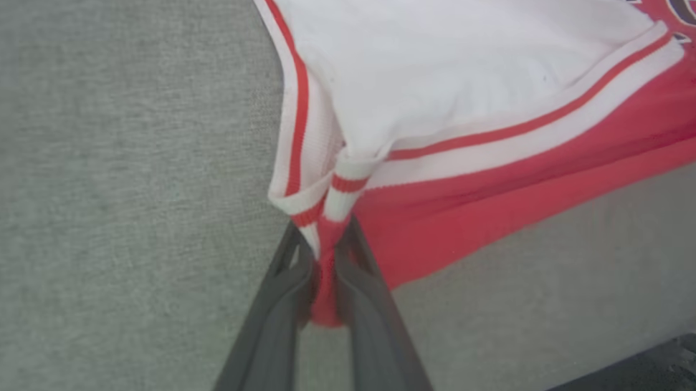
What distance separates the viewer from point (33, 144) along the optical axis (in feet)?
0.41

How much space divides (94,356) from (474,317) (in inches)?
5.85

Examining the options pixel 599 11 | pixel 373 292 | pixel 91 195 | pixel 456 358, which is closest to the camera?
pixel 373 292

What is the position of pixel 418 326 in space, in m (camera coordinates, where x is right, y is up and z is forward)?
(0.030, -0.054, 0.147)

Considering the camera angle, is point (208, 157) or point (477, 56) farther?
point (477, 56)

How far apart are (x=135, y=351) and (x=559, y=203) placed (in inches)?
7.25

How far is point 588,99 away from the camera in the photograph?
16.5 centimetres

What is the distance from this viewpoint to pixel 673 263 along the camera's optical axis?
17.2cm

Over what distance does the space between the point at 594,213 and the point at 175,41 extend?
0.20m

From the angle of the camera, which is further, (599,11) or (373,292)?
(599,11)

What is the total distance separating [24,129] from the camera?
0.412ft

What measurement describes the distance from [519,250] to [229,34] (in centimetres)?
15.4

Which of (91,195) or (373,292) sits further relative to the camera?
(91,195)

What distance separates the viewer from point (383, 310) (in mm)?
70

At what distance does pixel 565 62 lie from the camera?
6.60 inches

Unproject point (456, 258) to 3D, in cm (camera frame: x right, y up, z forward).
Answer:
(4.6, -2.6, 15.0)

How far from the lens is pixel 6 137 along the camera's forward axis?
0.407ft

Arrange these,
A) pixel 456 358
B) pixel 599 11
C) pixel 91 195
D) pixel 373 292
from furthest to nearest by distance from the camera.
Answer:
pixel 599 11 > pixel 456 358 > pixel 91 195 > pixel 373 292

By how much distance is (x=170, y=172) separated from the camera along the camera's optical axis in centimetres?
13.2

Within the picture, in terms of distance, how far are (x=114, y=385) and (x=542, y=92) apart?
212 millimetres

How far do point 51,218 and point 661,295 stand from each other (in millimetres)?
270

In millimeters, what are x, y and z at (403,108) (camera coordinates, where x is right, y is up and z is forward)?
(21, 34, 136)

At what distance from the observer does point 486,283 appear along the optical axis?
0.15 metres
